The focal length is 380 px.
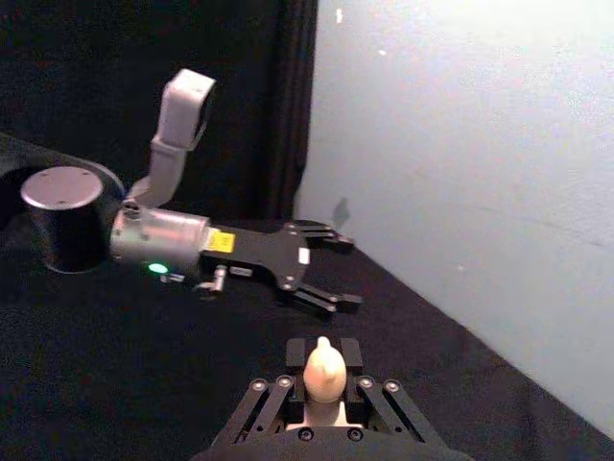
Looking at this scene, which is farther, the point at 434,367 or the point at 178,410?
the point at 434,367

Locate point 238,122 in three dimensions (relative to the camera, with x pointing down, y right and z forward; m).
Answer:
(-0.262, -0.160, 0.914)

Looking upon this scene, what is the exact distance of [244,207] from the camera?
99.6 centimetres

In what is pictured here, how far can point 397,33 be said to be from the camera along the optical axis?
2.108 ft

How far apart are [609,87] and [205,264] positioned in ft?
1.399

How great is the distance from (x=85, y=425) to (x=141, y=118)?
26.73 inches

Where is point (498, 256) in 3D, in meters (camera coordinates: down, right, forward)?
(0.034, 0.251, 0.487)

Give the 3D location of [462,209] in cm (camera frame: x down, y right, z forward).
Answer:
(-3.0, 22.5, 53.6)

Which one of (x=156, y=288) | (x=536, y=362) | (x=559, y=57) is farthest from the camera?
(x=156, y=288)

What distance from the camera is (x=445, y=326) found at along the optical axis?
1.734 feet

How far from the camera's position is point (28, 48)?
2.315 ft

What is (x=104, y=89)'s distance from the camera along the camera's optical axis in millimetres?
777

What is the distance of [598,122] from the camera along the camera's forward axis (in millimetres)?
379

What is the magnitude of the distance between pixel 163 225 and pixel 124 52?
0.622 m

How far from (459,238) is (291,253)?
301 millimetres

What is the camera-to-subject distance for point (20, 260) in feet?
1.761

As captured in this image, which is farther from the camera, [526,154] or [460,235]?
[460,235]

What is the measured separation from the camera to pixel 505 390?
1.360ft

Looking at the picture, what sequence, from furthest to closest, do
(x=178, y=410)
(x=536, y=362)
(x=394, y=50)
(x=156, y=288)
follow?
(x=394, y=50), (x=156, y=288), (x=536, y=362), (x=178, y=410)

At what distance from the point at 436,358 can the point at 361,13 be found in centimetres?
64.5

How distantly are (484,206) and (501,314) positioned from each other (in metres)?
0.143

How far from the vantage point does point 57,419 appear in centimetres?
31.2

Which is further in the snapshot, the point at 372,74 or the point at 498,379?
the point at 372,74
